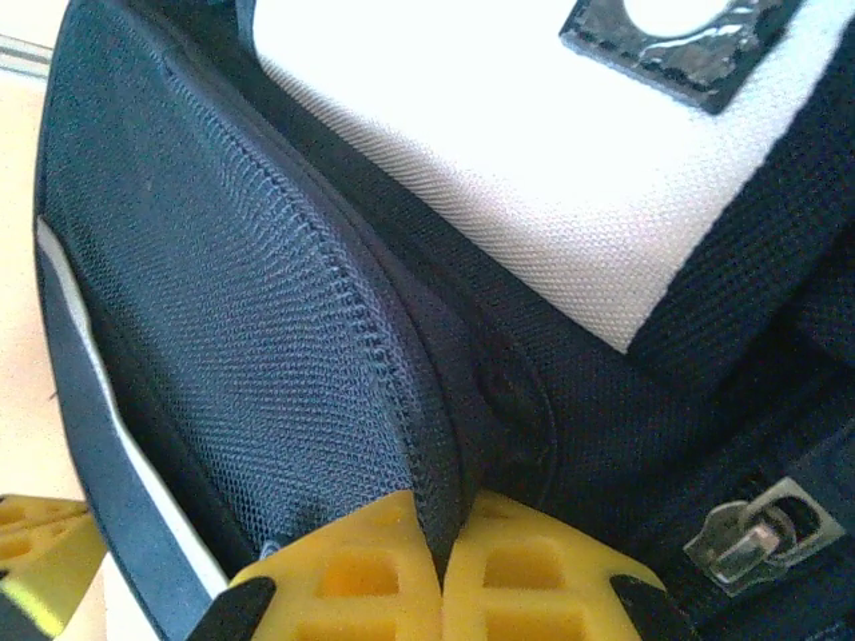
is the metal zip slider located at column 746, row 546 left or right of the bag located at column 286, row 346 in this picture?
Answer:
right
Suppose the metal zip slider doesn't move. Would the bag located at column 286, row 346 have to travel farther from the camera or closer to the camera to reach it?
Answer:
closer
As the frame is displayed, does the metal zip slider sit down or up from the bag located at column 286, row 346?
Answer:
down
